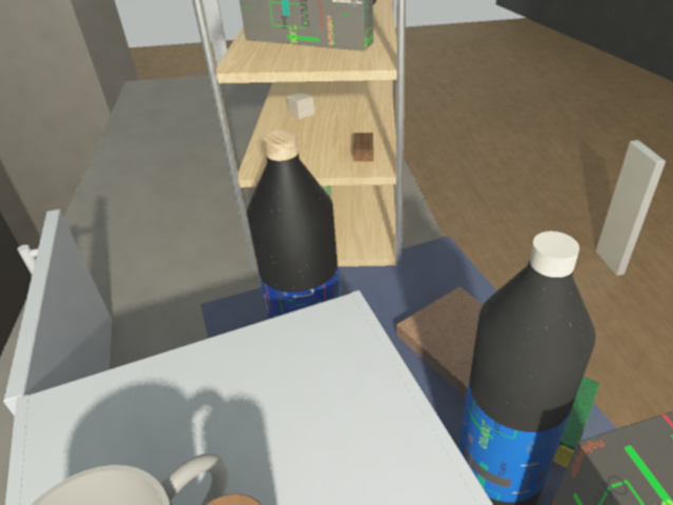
The cube at (301,105) and the bottle at (526,374): which one is nearer to the camera?
the bottle
The block at (363,146) and the spot at pixel (250,462): which one is nearer to the camera?
the spot at pixel (250,462)
The spot at pixel (52,203) and the spot at pixel (446,315): which one is nearer to the camera?
the spot at pixel (446,315)
The spot at pixel (68,266) and the spot at pixel (508,300): which one is nearer to the camera?
the spot at pixel (508,300)
depth of the spot at pixel (353,4)
(Unit: millimeters)
657 mm
What's the depth to the spot at pixel (448,327), in millimeters?
681 mm
